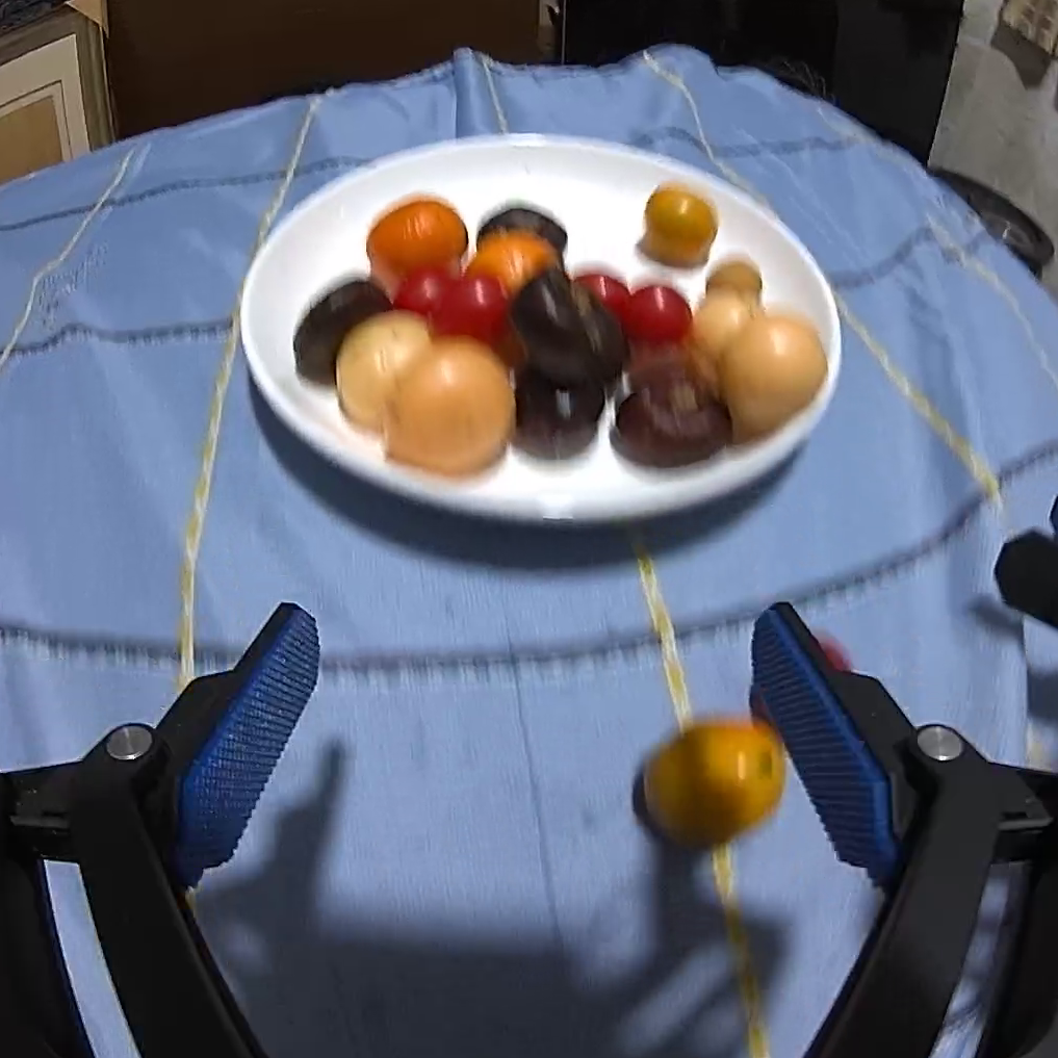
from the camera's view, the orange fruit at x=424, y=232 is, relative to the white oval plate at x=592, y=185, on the left.
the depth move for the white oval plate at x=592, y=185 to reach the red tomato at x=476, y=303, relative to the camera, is closer
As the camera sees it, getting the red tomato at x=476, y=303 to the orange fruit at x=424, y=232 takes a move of 2.8 centimetres left, 4.4 centimetres up and 5.1 centimetres forward.
